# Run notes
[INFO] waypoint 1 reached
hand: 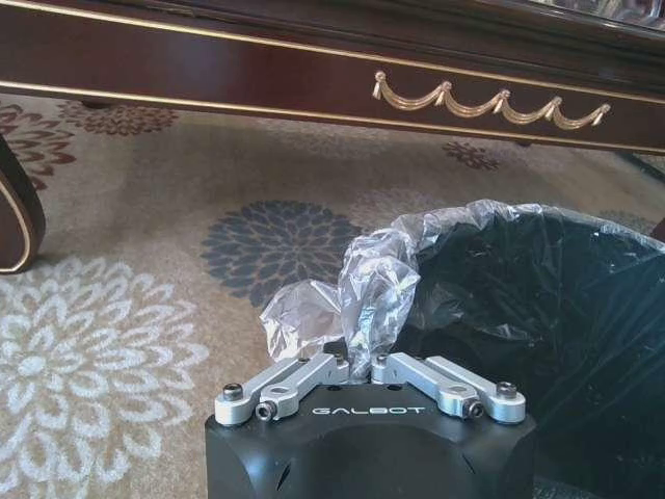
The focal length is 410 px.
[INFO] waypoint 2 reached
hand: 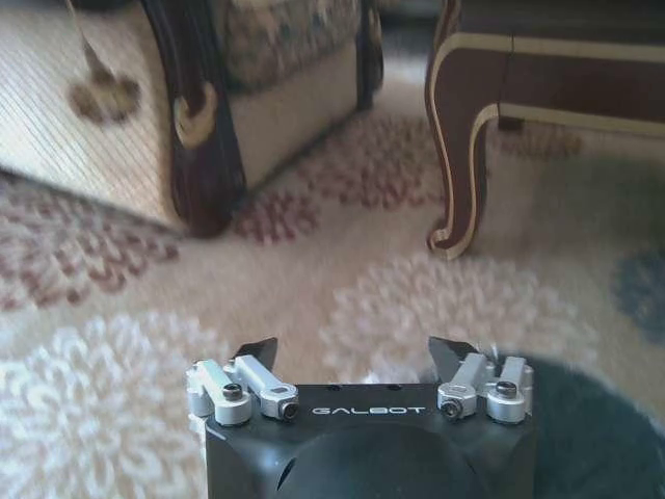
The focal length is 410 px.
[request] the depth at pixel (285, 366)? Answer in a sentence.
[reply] From the viewpoint of this photo, pixel (285, 366) is 65.3 cm away.
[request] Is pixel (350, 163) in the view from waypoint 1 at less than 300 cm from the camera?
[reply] yes
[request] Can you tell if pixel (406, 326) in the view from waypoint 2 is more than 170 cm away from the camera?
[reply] no
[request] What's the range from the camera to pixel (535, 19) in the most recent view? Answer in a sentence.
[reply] The estimated depth of pixel (535, 19) in the most recent view from the camera is 51.3 cm.
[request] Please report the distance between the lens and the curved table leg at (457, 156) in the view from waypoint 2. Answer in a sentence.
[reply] The depth at the curved table leg at (457, 156) in the view from waypoint 2 is 69.3 cm.
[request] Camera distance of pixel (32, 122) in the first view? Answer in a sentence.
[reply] The range from the camera to pixel (32, 122) in the first view is 101.4 cm.
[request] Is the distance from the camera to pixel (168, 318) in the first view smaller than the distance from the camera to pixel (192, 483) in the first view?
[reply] no
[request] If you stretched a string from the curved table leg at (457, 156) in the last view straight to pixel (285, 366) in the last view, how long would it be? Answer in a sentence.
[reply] The actual distance between the curved table leg at (457, 156) in the last view and pixel (285, 366) in the last view is close to 45.1 cm.
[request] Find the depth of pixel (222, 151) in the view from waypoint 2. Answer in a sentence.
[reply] Relative to the camera, pixel (222, 151) in the view from waypoint 2 sits at a depth of 84.3 cm.
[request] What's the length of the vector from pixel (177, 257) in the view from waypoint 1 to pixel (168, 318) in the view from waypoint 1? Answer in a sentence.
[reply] The distance separating pixel (177, 257) in the view from waypoint 1 and pixel (168, 318) in the view from waypoint 1 is roughly 14.8 cm.
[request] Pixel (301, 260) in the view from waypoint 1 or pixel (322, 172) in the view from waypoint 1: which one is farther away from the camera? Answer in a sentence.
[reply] From the camera's viewpoint, the farther of pixel (301, 260) in the view from waypoint 1 and pixel (322, 172) in the view from waypoint 1 is pixel (322, 172) in the view from waypoint 1.
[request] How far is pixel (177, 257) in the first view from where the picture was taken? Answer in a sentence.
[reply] Looking through the camera, pixel (177, 257) in the first view is about 76.2 cm away.
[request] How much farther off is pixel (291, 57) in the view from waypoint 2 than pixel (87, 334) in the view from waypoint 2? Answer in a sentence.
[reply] Pixel (291, 57) in the view from waypoint 2 is more remote from the camera than pixel (87, 334) in the view from waypoint 2 by 18.5 cm.
